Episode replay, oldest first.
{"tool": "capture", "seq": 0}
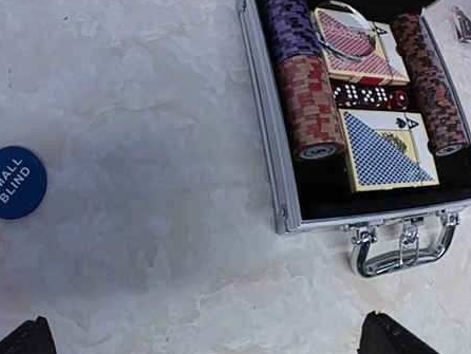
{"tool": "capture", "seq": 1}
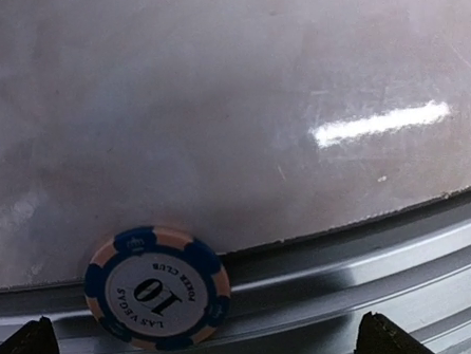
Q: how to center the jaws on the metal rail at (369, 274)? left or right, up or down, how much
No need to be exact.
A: 48 mm to the right, 13 mm up
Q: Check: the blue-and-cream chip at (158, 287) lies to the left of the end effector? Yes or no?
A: yes
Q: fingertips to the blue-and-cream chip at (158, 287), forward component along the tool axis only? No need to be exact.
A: around 8 mm
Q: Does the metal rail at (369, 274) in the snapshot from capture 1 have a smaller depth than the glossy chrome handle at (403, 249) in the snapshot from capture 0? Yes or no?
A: yes
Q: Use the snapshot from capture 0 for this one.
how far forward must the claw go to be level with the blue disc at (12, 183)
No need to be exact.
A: around 130 mm
